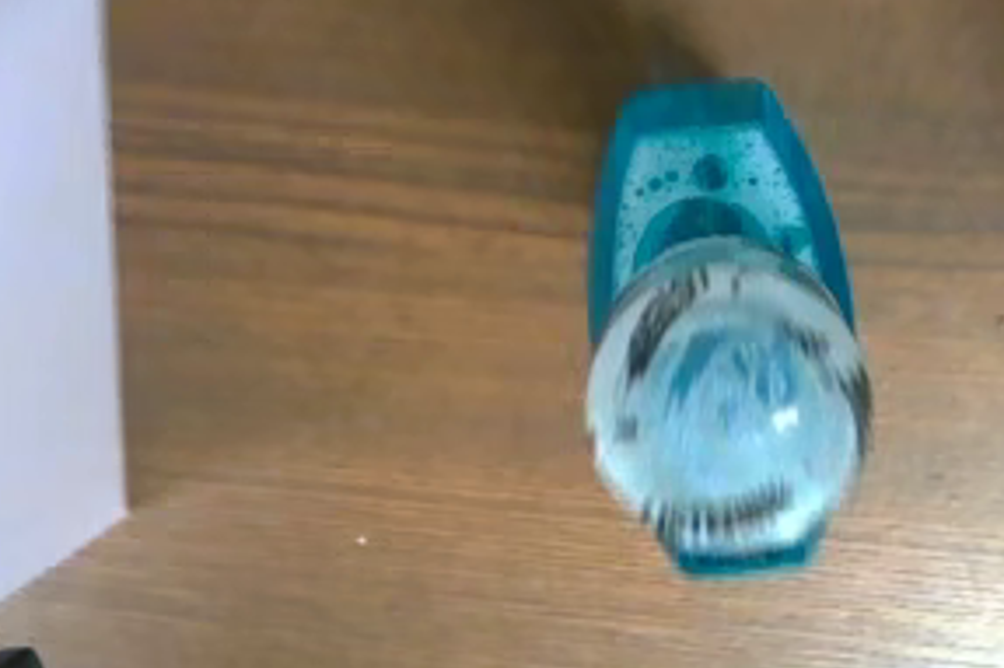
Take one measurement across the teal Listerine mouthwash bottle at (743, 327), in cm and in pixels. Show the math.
True size: about 2.9 cm
Edges: (589, 327), (851, 327)
Size in the image = 851 - 589 = 262 px
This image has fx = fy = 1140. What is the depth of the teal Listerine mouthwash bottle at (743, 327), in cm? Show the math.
Distance = focal length * true size / size in the image = 1140 * 2.9 / 262 = 12.6 cm
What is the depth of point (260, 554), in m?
0.314
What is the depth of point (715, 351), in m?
0.120
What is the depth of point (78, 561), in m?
0.318
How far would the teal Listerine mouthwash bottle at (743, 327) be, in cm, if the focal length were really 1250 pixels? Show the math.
Distance = focal length * true size / size in the image = 1250 * 2.9 / 262 = 13.8 cm
